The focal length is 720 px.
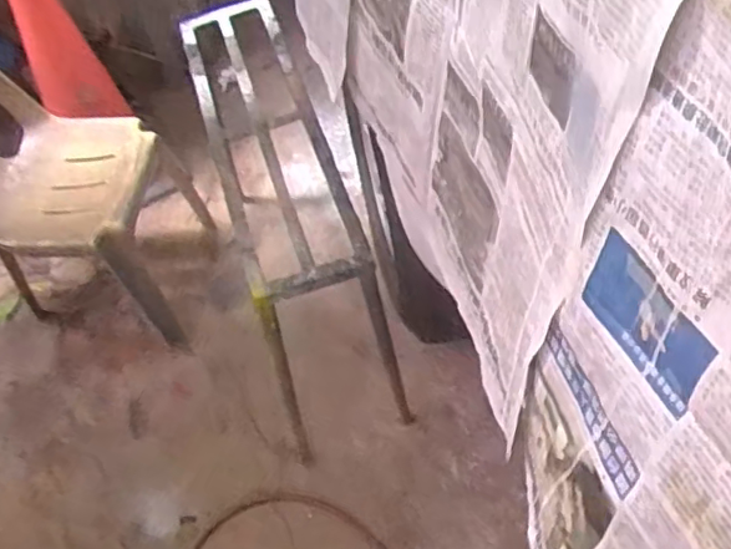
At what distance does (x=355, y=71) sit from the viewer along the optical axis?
967 millimetres

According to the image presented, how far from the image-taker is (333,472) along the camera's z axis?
163.7 cm

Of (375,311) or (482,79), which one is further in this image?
(375,311)

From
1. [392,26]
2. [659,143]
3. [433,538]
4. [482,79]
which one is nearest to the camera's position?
[659,143]

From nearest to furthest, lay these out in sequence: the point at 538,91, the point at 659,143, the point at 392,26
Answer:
the point at 659,143 → the point at 538,91 → the point at 392,26

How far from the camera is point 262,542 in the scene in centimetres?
156.2

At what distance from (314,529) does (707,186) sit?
1391 mm

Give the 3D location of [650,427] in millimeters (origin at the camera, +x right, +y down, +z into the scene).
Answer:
(162, 87, 412)

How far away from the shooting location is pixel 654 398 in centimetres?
40.8

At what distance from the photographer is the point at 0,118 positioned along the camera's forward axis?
1.971 metres

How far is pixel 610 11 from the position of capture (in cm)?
38.0

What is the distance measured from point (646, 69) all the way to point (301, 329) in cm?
148.3

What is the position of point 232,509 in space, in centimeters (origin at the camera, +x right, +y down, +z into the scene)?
(-29.1, 51.4, 159.3)

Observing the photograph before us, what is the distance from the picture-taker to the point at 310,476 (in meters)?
1.628

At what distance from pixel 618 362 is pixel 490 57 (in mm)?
282

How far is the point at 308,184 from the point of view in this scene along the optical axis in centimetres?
217.1

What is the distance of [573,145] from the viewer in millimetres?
449

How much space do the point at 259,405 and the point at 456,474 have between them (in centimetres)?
48.4

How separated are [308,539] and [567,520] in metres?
1.136

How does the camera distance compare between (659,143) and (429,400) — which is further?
(429,400)

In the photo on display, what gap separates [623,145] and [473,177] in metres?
0.308

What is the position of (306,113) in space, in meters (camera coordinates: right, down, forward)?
(-0.120, -0.329, 1.476)
